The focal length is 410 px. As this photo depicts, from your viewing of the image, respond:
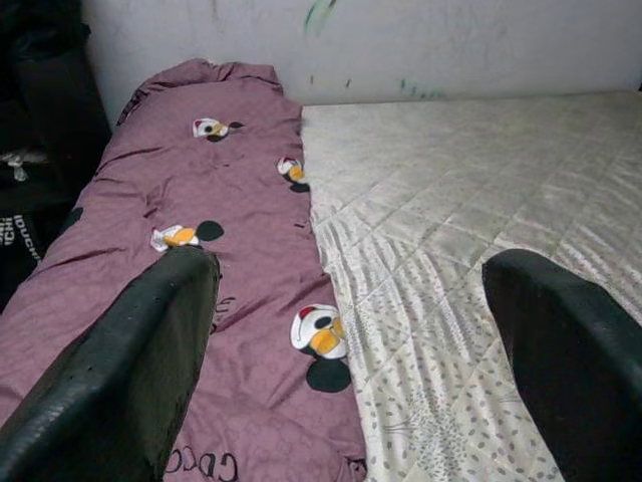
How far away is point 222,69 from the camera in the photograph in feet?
4.032

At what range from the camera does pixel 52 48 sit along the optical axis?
3.045 ft

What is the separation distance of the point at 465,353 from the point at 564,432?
1.674ft

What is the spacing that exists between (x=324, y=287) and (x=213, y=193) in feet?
1.155

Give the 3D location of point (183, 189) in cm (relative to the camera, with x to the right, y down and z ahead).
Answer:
(-28.2, -9.5, 85.0)

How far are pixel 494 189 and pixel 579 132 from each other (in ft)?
1.567

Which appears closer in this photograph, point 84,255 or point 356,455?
point 356,455

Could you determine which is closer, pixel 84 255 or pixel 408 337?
pixel 408 337

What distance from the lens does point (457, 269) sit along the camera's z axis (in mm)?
682

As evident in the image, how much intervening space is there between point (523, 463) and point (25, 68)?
1173mm

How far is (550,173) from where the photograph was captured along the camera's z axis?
951 mm

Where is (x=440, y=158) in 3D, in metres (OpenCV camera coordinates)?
(0.302, -0.192, 1.019)

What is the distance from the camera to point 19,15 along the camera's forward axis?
850mm

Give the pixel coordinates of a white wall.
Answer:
(402, 45)

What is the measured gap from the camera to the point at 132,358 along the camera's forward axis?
6.0 cm

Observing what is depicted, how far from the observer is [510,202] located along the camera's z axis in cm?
84.9

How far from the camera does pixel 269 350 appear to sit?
1.719 ft

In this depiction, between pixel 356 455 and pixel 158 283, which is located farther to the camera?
pixel 356 455
